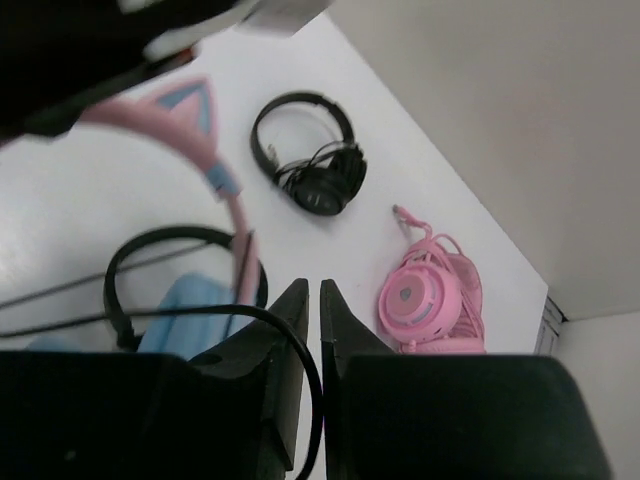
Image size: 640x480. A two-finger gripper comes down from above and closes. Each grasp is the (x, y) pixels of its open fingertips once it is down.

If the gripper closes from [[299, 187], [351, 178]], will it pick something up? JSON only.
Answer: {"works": false, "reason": "too_narrow"}

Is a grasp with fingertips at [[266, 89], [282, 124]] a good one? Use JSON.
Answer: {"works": true}

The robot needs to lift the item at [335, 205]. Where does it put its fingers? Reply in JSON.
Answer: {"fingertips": [[317, 148], [360, 193]]}

